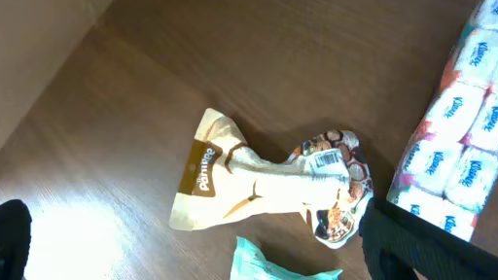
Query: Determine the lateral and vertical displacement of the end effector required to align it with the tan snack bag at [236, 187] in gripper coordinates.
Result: 1 in to the right, 7 in down.
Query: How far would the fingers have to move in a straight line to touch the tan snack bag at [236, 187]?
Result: 11 in.
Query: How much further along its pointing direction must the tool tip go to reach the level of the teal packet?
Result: 6 in.
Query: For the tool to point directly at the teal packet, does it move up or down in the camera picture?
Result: Down.
